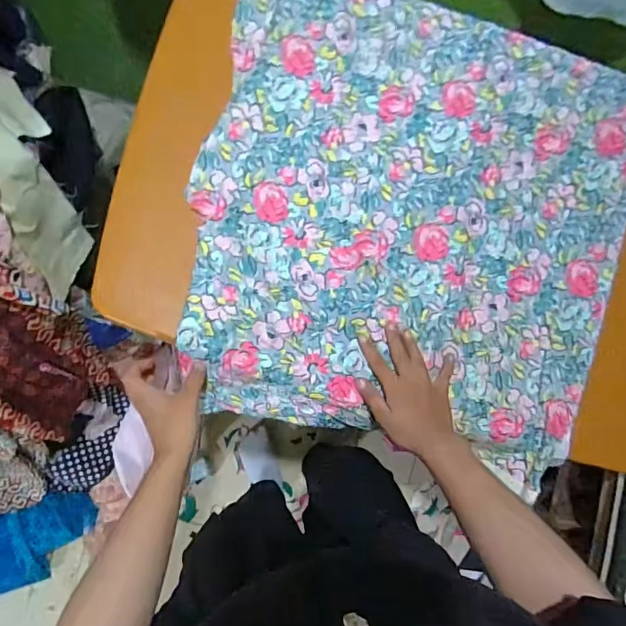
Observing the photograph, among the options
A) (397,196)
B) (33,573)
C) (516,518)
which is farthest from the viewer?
(33,573)

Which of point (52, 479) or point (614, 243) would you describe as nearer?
point (614, 243)

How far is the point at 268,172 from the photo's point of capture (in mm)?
570

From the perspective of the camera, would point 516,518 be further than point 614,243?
No

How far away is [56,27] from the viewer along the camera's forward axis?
0.99 metres

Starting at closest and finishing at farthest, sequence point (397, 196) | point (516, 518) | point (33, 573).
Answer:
point (516, 518), point (397, 196), point (33, 573)

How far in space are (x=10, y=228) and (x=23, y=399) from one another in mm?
320

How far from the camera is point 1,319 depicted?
62.8 centimetres

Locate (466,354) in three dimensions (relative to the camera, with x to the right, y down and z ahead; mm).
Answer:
(187, 57, 584)

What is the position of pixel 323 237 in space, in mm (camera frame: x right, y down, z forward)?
(10, -84, 572)

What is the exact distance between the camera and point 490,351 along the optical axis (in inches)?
23.20

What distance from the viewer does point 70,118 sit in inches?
27.95

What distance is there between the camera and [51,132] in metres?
0.68

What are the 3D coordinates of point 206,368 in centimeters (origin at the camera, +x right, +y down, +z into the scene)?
(-12.7, 6.9, 53.5)

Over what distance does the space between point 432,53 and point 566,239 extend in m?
0.28

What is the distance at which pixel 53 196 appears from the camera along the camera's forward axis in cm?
67.2

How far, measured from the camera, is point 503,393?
582 mm

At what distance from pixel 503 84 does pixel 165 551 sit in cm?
64.9

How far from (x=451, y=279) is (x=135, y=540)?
0.45 m

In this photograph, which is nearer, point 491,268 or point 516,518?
point 516,518

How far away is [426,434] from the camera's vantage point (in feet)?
1.69

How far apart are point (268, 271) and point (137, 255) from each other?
173 mm

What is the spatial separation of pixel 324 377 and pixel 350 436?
72.2 cm
